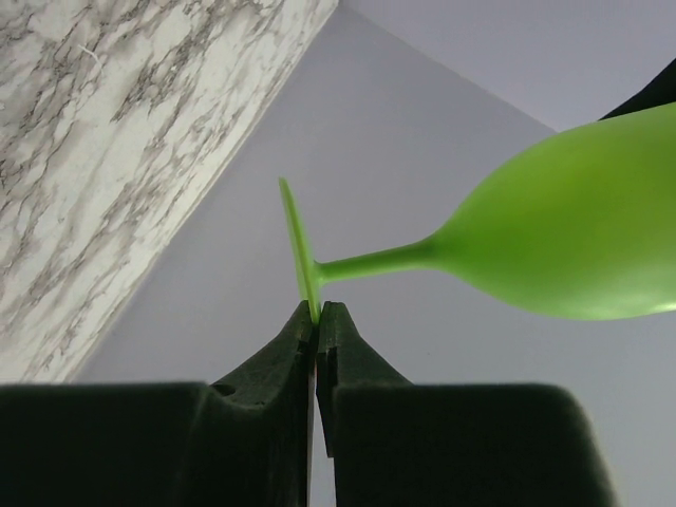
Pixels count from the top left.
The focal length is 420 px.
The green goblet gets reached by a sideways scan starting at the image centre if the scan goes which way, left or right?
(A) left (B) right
B
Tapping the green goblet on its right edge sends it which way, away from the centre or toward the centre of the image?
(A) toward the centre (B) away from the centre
A
